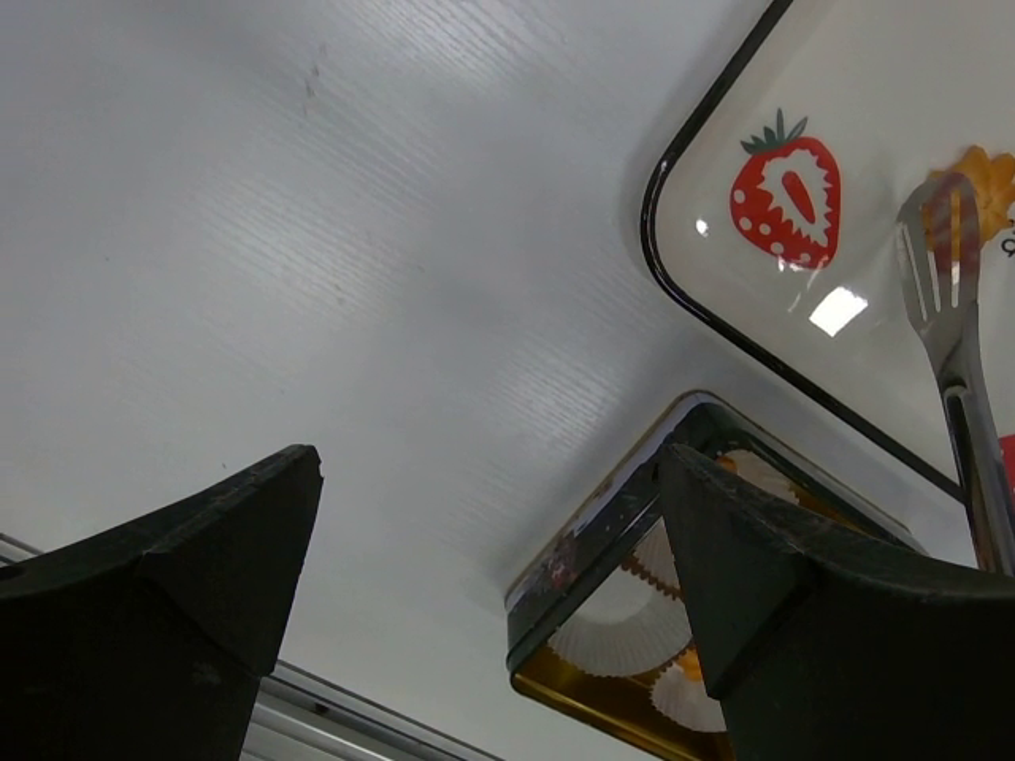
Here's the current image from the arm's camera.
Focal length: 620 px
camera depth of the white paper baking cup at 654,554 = 12 in
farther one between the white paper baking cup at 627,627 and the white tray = The white paper baking cup
